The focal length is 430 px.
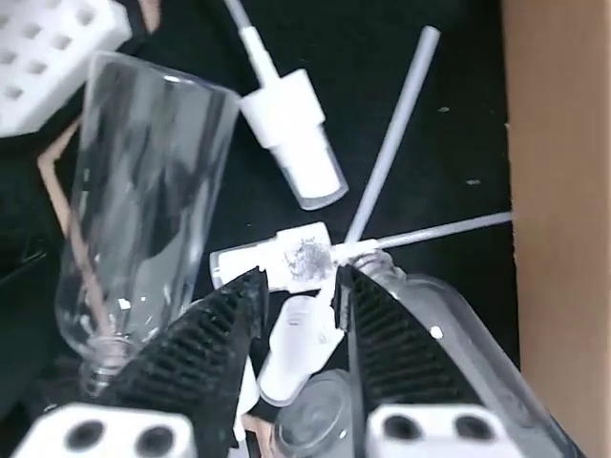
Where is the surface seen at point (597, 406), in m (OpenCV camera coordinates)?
(0.087, 0.054, 0.126)

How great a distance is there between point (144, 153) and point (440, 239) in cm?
10.9

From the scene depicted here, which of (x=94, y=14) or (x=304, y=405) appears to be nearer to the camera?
(x=94, y=14)

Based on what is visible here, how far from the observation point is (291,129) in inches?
5.26

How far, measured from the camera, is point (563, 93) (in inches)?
4.65

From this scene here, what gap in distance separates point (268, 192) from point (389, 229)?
47 mm

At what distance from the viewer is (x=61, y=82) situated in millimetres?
131

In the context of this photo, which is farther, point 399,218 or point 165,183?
point 399,218

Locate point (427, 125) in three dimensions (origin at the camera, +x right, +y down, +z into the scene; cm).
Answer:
(4.5, -3.5, 15.3)

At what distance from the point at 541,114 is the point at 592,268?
0.05 m

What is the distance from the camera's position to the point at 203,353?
0.10m

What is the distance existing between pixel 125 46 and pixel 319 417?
0.505 ft

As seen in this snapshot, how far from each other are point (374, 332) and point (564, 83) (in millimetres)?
84

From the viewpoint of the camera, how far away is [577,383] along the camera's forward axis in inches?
5.35

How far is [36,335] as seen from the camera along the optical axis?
0.16m

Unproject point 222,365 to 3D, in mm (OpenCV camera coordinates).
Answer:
(-17, 31, 95)

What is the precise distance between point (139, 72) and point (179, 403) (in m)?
0.09

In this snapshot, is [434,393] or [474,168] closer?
[434,393]

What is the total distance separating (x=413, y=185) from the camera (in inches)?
6.24

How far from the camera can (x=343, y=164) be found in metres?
0.15

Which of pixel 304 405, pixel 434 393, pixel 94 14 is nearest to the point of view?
pixel 434 393

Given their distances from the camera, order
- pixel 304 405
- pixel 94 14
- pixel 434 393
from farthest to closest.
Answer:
pixel 304 405, pixel 94 14, pixel 434 393

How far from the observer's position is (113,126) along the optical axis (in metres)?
0.13
